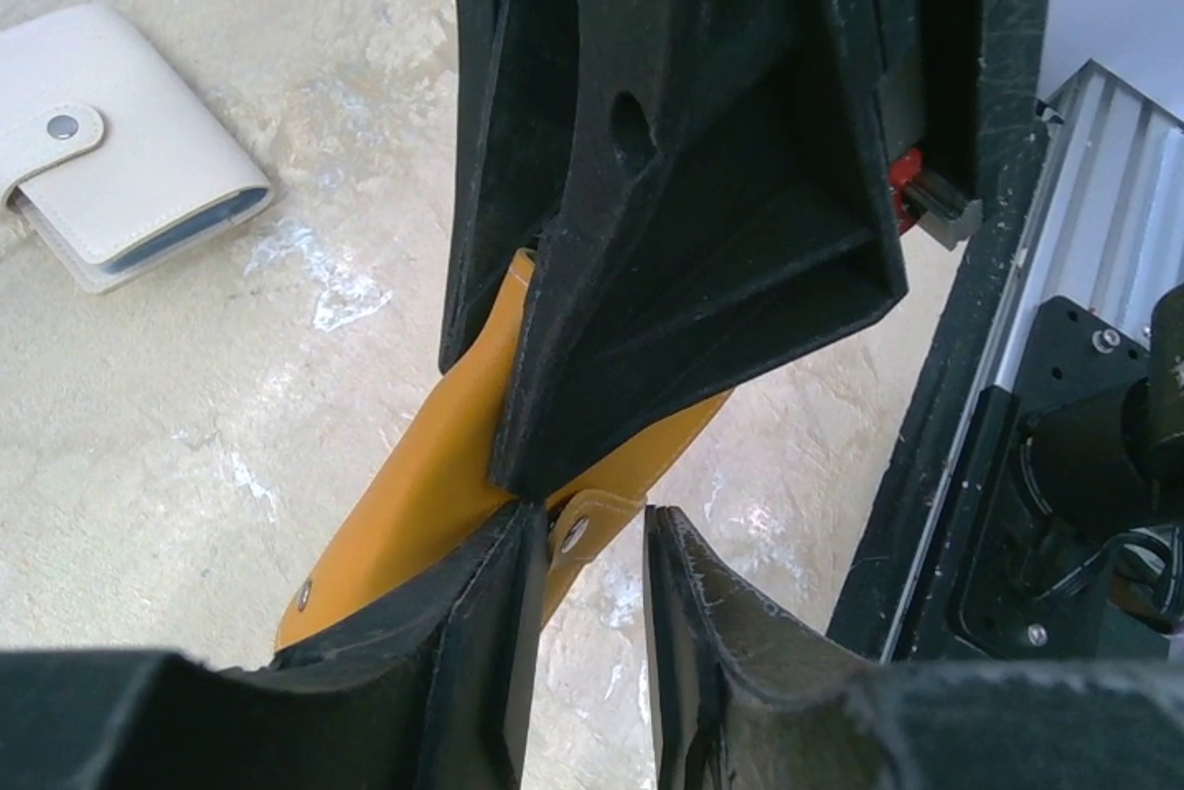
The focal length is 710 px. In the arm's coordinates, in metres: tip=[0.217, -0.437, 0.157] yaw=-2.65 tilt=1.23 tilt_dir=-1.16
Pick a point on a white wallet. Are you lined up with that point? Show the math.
White wallet: pixel (103, 155)
Where the gripper would land if lowered vertically: (584, 527)
Gap right in the picture ≈ -0.172 m
Gap up in the picture ≈ 0.150 m
Picture right, in the arm's axes = (cos(yaw), sin(yaw)) = (cos(-2.65), sin(-2.65)) = (-0.882, -0.472)
Picture up, in the arm's axes = (-sin(yaw), cos(yaw)) = (0.472, -0.882)
Move = gap right × picture right + gap up × picture up = -0.172 × (-0.882, -0.472) + 0.150 × (0.472, -0.882) = (0.223, -0.051) m
Goal = tip + move = (0.217, -0.437) + (0.223, -0.051) = (0.440, -0.488) m
Length of the move = √(0.223² + (-0.051)²) = 0.229 m
Lined up (within 0.02 m)? 0.229 ≥ 0.02, so no
